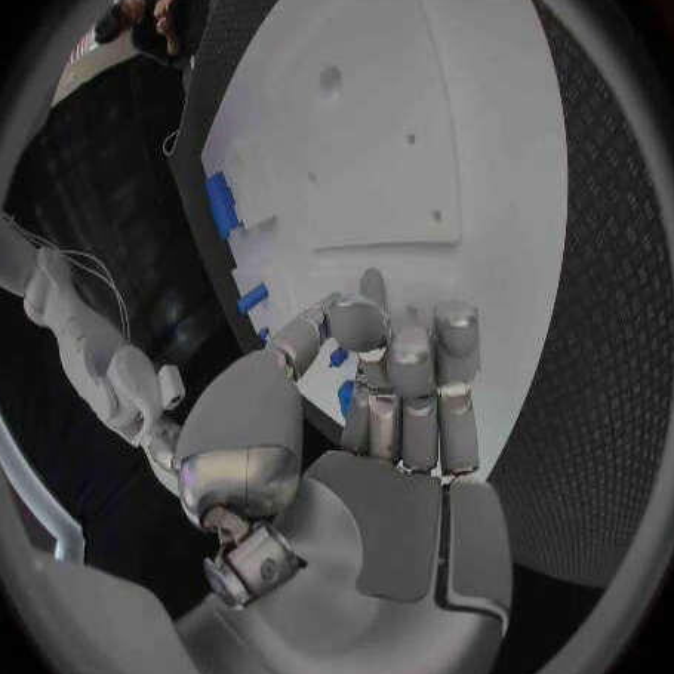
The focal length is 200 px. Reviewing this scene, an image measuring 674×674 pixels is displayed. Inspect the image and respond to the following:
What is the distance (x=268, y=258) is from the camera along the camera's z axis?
21.3cm

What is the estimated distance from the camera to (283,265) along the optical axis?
195mm

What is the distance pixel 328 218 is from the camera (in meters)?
0.121

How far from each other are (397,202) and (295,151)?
0.082m

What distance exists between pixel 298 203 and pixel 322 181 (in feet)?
0.121

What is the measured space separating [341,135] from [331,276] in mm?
81

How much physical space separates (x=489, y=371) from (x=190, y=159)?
48.3 centimetres

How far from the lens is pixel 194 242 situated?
0.507 metres

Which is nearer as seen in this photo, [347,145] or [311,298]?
[347,145]

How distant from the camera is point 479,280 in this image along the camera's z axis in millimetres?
81

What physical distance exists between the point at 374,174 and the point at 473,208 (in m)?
0.049

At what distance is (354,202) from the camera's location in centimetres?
10.2

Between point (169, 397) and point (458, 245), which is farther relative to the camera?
point (169, 397)

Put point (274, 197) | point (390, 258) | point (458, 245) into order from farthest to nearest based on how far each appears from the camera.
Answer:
point (274, 197), point (390, 258), point (458, 245)

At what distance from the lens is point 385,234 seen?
0.100 meters

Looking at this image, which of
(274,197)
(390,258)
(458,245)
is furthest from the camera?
(274,197)

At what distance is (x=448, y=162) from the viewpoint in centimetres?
6.3

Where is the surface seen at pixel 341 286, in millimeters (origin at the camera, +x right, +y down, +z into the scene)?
(3, -30, 146)

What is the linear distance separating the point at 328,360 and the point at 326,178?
0.153 m

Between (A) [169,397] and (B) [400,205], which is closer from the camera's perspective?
(B) [400,205]

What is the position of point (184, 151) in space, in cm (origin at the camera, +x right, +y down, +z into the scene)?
(-29.8, -29.0, 25.9)

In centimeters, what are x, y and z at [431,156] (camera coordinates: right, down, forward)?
(4.0, -6.0, 6.5)

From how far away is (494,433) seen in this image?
110mm
